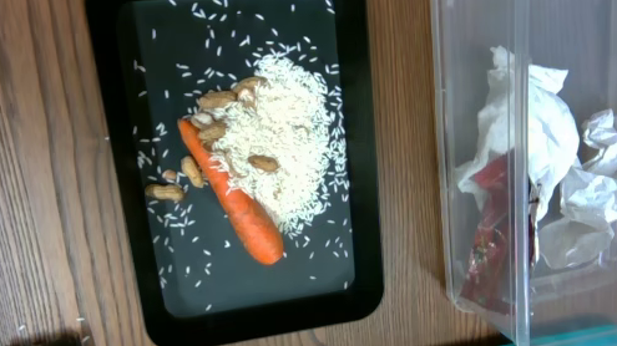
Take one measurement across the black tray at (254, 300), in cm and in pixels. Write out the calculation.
Physical size: about 20.4 cm
Opposite edges: (118, 173), (374, 157)
Size in pixels = sqrt((374 - 118)^2 + (173 - 157)^2) = 256 px
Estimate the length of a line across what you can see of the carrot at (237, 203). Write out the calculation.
Physical size: about 12.8 cm
Opposite edges: (182, 120), (276, 260)
Size in pixels = sqrt((276 - 182)^2 + (260 - 120)^2) = 169 px
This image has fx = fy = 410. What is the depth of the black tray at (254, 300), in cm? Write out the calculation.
Depth = focal length * physical size / size in pixels = 410 * 20.4 / 256 = 32.7 cm
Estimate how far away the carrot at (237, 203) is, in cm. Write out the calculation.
Depth = focal length * physical size / size in pixels = 410 * 12.8 / 169 = 31.1 cm
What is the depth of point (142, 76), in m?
0.297
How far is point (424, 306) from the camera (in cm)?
37.6
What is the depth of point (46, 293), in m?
0.316
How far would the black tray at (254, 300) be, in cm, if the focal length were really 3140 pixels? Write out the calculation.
Depth = focal length * physical size / size in pixels = 3140 * 20.4 / 256 = 250.2 cm
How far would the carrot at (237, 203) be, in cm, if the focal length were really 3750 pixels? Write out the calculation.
Depth = focal length * physical size / size in pixels = 3750 * 12.8 / 169 = 284.0 cm
